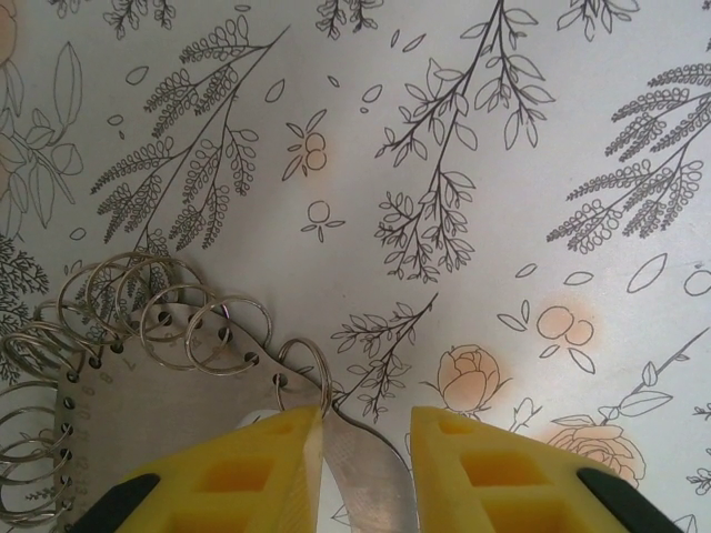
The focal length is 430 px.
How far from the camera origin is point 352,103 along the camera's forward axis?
0.102 meters

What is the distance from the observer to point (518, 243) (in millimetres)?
103

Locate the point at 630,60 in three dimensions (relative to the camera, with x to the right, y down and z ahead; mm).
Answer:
(57, -44, 90)

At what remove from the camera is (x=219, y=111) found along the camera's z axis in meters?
0.108

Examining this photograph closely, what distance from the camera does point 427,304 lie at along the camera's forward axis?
11.0 cm

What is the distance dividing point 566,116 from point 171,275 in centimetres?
10.7

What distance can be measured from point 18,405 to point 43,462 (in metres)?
0.021

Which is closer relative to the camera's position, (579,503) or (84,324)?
(579,503)

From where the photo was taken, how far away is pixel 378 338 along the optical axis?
114 mm

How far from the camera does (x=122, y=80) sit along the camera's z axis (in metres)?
0.110

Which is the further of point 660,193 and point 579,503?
point 660,193

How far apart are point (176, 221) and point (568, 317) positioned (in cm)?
10.4

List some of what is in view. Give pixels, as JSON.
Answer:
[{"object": "keyring", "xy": [144, 389]}]

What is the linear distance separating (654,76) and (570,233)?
1.44 inches

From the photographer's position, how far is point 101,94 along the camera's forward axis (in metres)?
0.112

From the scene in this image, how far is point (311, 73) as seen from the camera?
10.2 cm

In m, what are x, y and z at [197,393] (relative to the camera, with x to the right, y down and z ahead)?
(-0.048, 0.037, 0.126)

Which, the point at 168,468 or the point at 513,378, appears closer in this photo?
the point at 168,468
